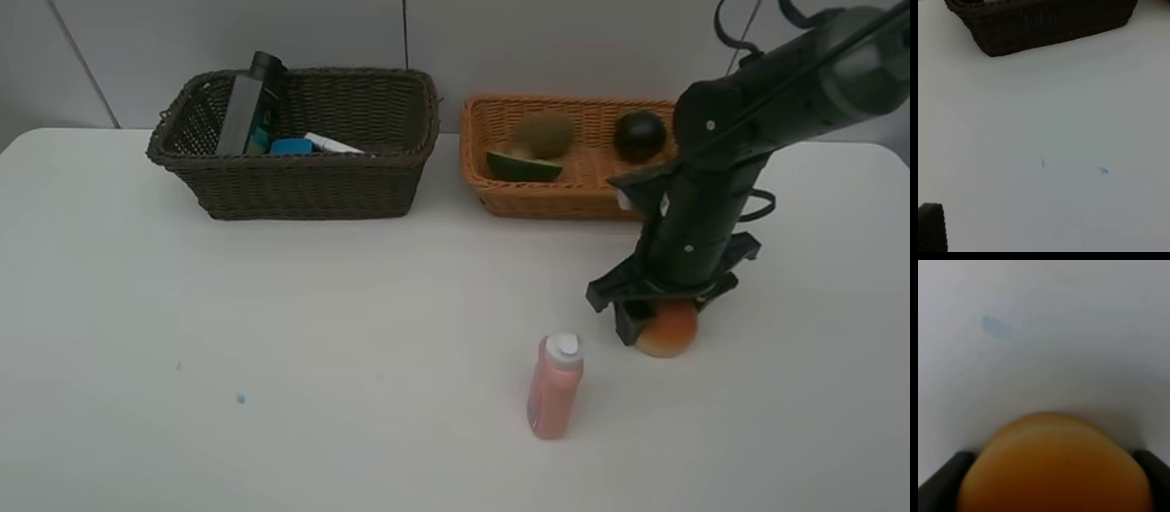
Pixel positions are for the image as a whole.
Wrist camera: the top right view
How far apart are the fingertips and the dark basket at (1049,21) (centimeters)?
31.2 cm.
